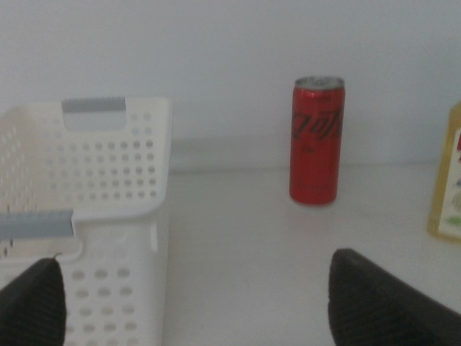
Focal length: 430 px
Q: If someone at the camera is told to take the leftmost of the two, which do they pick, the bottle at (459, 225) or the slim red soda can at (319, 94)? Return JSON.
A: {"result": "the slim red soda can"}
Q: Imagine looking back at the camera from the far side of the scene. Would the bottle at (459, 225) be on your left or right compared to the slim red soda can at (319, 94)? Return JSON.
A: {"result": "left"}
